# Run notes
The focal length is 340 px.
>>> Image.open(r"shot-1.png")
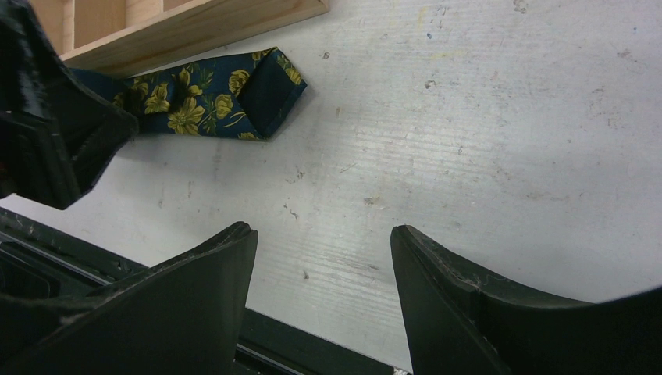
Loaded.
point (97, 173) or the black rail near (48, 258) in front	Point (97, 173)
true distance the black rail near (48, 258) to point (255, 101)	323 mm
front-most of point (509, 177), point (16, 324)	Point (16, 324)
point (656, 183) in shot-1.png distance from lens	161 mm
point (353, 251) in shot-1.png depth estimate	224 mm
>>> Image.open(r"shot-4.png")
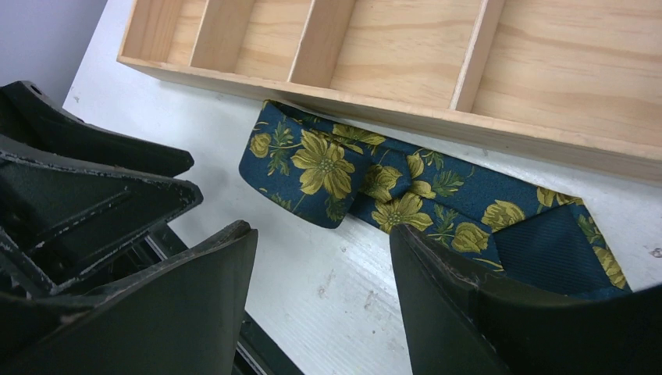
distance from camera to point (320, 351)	246 mm
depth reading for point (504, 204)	194 mm
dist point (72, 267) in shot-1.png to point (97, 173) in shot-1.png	230 mm
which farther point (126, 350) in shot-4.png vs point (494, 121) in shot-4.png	Point (494, 121) in shot-4.png
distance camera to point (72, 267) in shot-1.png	357 mm
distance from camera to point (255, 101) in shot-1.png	257 mm
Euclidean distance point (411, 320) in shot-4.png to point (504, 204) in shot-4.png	114 mm
